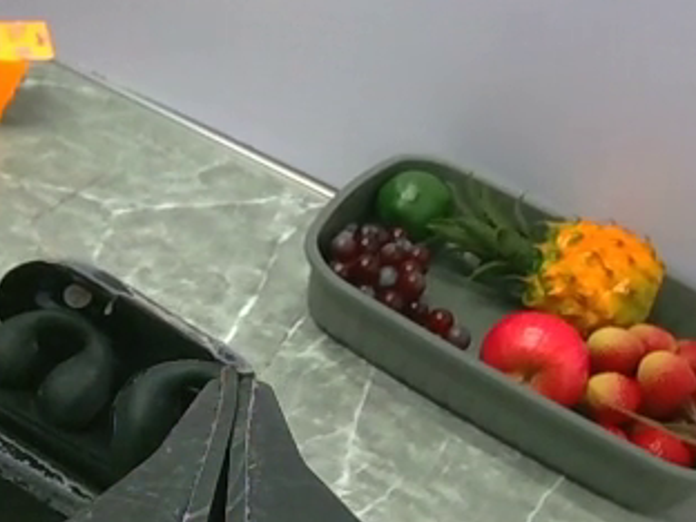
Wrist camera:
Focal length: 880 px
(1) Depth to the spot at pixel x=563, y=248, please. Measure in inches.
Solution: 28.5in.
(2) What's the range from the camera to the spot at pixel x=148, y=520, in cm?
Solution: 8.4cm.
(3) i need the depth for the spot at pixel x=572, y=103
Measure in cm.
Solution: 75.1cm.
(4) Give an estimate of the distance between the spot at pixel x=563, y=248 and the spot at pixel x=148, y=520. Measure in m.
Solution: 0.669m.
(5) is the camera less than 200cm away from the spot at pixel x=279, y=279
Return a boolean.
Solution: True
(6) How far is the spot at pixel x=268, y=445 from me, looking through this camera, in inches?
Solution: 4.3in.
